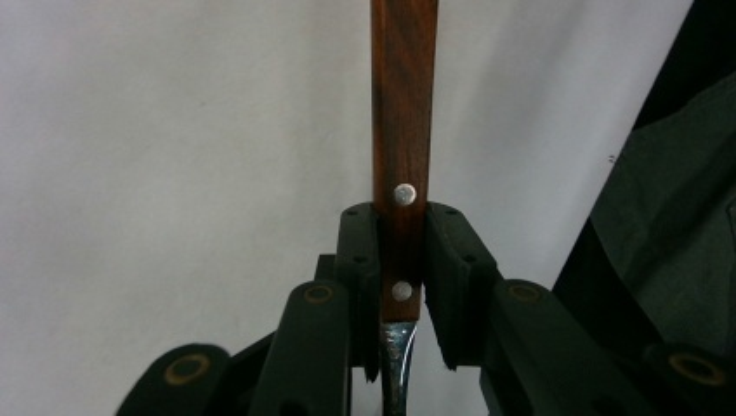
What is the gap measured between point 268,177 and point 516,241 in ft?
0.309

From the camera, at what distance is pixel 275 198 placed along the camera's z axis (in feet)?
0.421

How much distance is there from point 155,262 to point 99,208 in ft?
0.080

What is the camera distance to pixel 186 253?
126 mm

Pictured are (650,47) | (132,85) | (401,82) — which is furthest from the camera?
(650,47)

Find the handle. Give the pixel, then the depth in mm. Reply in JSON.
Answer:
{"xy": [401, 130], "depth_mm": 80}

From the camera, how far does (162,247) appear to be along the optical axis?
0.125m

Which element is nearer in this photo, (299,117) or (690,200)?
(299,117)

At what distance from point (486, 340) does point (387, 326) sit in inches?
1.20

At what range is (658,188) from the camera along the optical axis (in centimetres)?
20.6

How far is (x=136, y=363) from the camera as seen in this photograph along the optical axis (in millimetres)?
127

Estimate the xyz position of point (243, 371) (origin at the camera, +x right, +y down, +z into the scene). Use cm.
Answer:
(-2.0, 2.6, 6.0)

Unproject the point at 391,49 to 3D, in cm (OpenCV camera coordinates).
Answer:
(0.5, -3.2, 7.6)

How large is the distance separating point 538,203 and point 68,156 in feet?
0.532

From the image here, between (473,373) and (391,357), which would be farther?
(473,373)

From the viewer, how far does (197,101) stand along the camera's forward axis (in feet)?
0.401

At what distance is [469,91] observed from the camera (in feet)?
0.441

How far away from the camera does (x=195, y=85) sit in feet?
0.400
